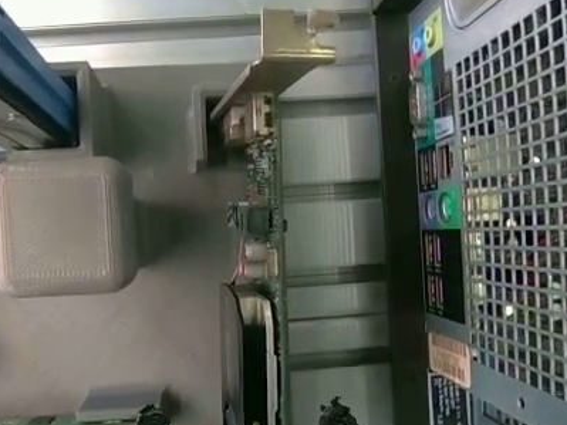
range to pixel column 215, row 343: 10.0 inches
pixel column 557, row 212 camera depth: 6.5 inches
depth at pixel column 506, row 313: 7.5 inches
pixel column 557, row 212 ↔ pixel column 76, row 383 distance: 8.0 inches
distance from camera to pixel column 76, row 383: 9.6 inches
